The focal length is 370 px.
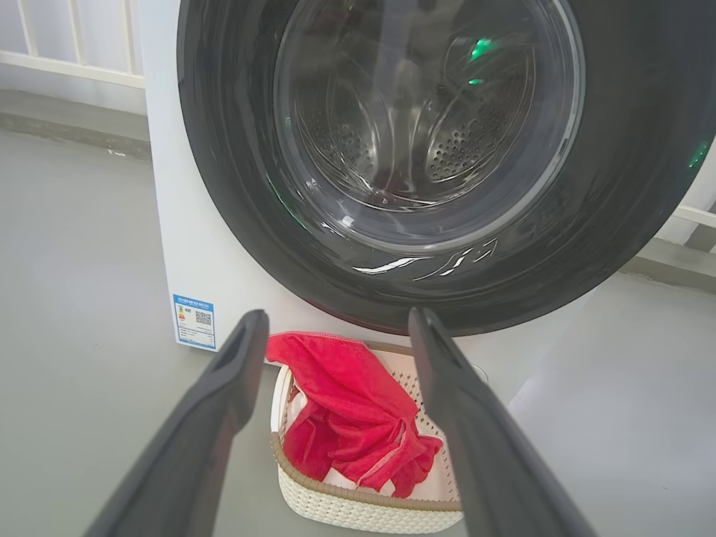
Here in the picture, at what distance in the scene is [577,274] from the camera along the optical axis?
40.3cm

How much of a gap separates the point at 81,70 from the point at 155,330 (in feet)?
3.377

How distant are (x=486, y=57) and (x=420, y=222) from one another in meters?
0.200

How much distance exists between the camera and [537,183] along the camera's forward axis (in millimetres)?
415

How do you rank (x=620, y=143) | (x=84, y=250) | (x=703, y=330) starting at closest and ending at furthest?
(x=620, y=143) → (x=84, y=250) → (x=703, y=330)

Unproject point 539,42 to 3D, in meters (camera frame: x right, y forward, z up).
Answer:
(0.179, 0.354, 0.222)

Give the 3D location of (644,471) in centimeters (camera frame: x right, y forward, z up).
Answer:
(50.5, 65.2, -35.9)

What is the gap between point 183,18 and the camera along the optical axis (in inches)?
12.91

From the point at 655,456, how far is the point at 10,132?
2091 millimetres

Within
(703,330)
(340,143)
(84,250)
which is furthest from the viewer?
(703,330)

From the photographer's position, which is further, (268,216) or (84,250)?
(84,250)

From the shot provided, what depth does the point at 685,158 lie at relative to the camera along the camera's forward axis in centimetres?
32.6

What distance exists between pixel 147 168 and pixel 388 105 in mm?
1067

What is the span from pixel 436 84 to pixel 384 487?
0.491 meters

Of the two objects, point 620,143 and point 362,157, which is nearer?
point 620,143

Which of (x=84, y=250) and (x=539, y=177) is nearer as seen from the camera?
(x=539, y=177)

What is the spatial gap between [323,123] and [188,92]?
15.8 centimetres

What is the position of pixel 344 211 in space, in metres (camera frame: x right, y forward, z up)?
(-0.017, 0.488, 0.076)

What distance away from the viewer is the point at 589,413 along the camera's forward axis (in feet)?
2.422

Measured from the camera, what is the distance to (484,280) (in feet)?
1.485

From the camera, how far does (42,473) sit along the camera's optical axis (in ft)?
1.466

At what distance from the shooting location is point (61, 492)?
43.5 centimetres

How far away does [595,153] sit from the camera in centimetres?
36.5
